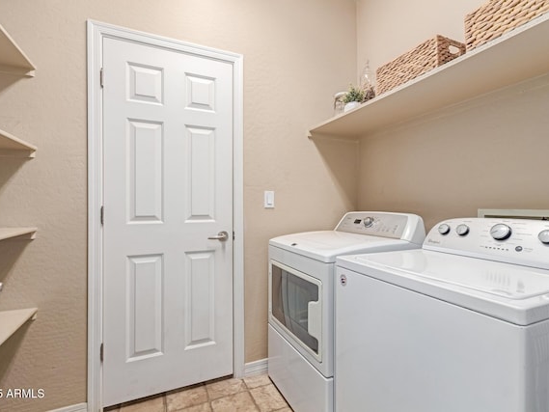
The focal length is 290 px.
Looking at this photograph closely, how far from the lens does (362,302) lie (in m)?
1.04

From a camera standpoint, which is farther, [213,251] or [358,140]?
[358,140]

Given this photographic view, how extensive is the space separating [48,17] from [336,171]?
1.90 metres

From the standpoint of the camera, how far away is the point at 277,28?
79.1 inches

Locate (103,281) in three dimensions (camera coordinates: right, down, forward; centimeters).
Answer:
(-93, 41, 161)

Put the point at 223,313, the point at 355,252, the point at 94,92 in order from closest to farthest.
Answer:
the point at 355,252 → the point at 94,92 → the point at 223,313

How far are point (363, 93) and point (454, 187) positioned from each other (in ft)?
2.63

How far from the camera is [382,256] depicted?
1184 millimetres

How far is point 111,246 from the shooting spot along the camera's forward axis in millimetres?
1617

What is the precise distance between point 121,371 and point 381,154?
2124 mm

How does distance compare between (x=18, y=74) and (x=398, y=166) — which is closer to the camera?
(x=18, y=74)

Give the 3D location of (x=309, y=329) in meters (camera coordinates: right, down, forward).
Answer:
(0.17, 0.59, 1.38)

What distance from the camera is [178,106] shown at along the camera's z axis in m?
1.75

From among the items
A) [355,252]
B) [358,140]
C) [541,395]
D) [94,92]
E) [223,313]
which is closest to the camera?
[541,395]

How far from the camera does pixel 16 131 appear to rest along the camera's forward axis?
4.76 ft

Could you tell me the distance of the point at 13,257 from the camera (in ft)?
4.77

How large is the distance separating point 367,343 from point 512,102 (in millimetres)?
1273

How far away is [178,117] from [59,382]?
1.56 metres

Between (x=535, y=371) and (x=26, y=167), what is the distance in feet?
6.77

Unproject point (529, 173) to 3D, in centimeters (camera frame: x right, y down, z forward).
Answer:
(114, -15, 124)

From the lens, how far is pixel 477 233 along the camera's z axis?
1.17m

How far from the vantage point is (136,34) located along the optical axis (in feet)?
5.43

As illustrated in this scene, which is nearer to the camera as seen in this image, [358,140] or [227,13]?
[227,13]
